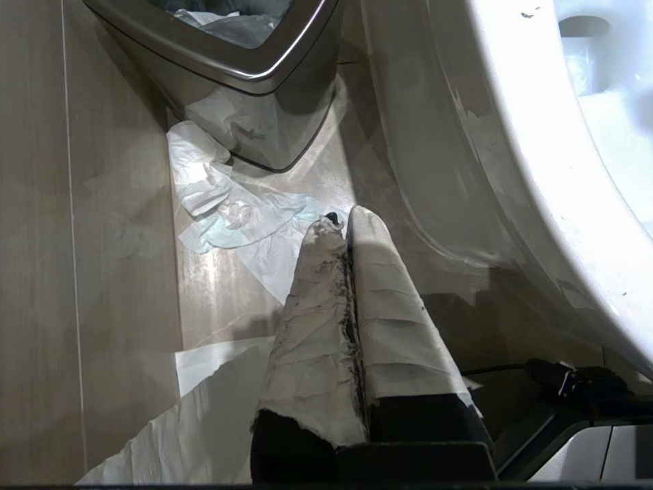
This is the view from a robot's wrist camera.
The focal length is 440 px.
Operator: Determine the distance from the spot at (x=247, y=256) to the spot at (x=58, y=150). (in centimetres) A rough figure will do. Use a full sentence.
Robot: The direct distance between the spot at (x=247, y=256) and the spot at (x=58, y=150) works out to 34 centimetres.
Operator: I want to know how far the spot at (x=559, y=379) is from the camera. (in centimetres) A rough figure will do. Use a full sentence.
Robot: The estimated depth of the spot at (x=559, y=379) from the camera is 54 centimetres.
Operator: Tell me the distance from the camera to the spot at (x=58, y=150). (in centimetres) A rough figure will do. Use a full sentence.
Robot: The camera is separated from the spot at (x=58, y=150) by 40 centimetres.
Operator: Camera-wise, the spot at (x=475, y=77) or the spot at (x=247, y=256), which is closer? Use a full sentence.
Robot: Comparing how far the spot at (x=475, y=77) and the spot at (x=247, y=256) are from the camera, the nearer is the spot at (x=475, y=77).
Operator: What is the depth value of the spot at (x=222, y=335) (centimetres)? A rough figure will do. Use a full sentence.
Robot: In this image, the depth of the spot at (x=222, y=335) is roughly 68 centimetres.
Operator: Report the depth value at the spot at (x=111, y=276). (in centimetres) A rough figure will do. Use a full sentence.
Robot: The depth of the spot at (x=111, y=276) is 48 centimetres.
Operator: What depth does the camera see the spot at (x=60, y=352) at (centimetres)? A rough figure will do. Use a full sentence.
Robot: The distance between the lens and the spot at (x=60, y=352) is 37 centimetres.
